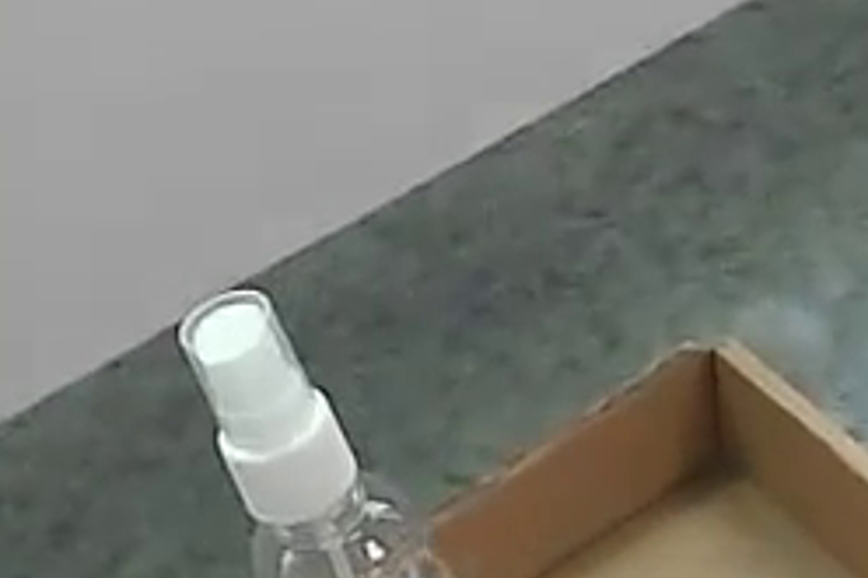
If the cardboard box at x=705, y=478 were knocked straight sideways toward the farther of the photo's left and right edges, which edge would it head for, left or right?
a) left
b) right
=> a) left
If you swept your gaze across the photo from one side edge to the other, which edge, right or left, should you start from to reach the cylindrical cap at x=285, y=450 as late as possible?
a) left
b) right
=> b) right
Cutting away the image from the bottom up, is the cylindrical cap at x=285, y=450 gone before the bottle at x=337, y=548?
a) no
b) yes
=> a) no
Which side of the cylindrical cap at x=285, y=450 would you tap to send it away from the middle of the picture, right or left?
a) left
b) right
=> b) right
